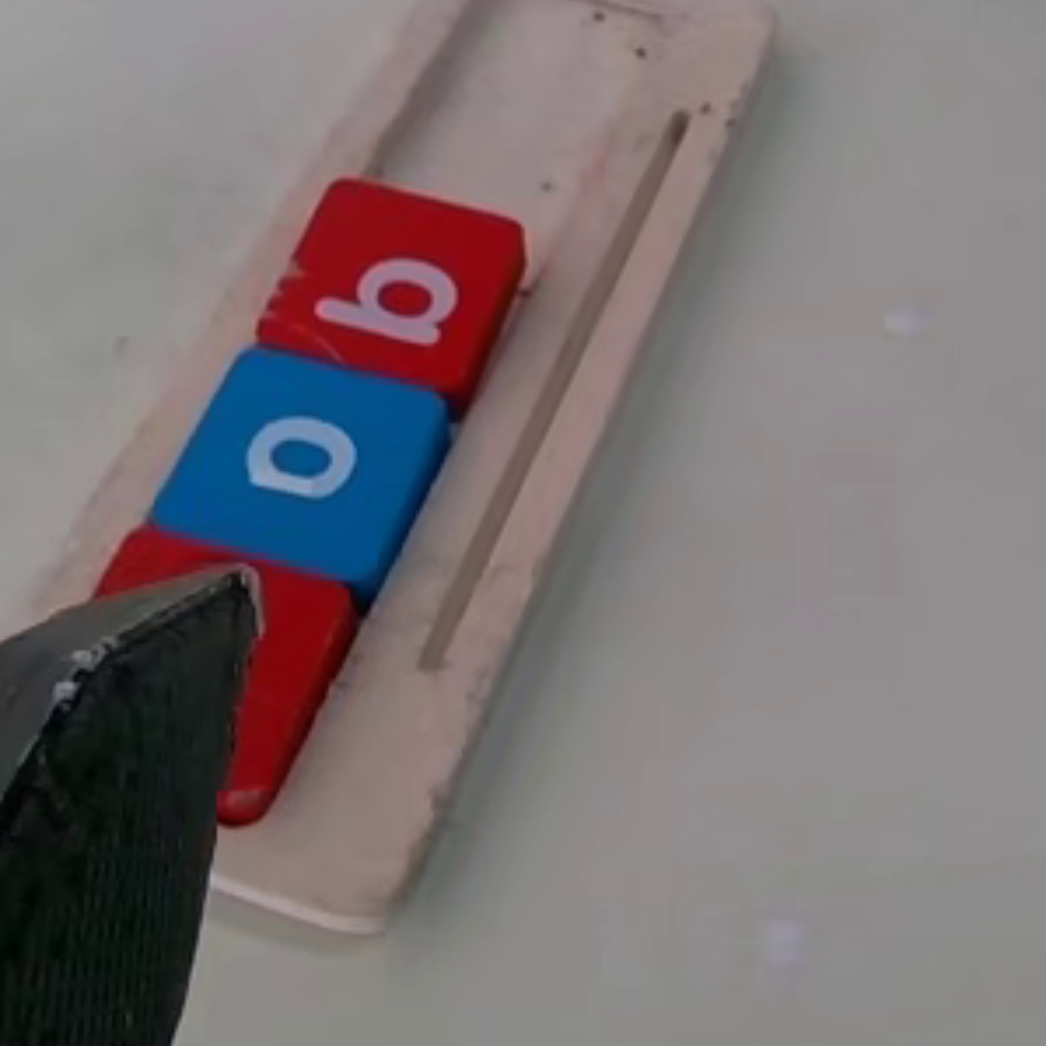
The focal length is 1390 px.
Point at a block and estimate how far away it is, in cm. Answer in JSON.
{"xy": [404, 281], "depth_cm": 20.3}
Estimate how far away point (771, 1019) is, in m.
0.162
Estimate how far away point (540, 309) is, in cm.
21.3
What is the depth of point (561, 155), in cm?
23.3
